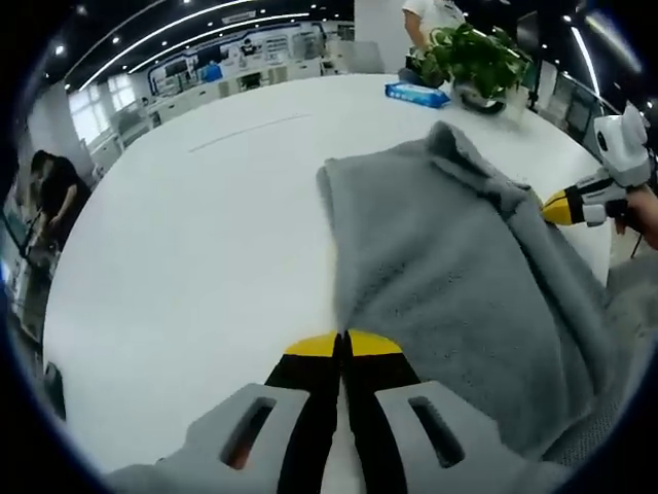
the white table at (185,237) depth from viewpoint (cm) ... 18.6
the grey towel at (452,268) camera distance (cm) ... 12.7
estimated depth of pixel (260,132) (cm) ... 34.7
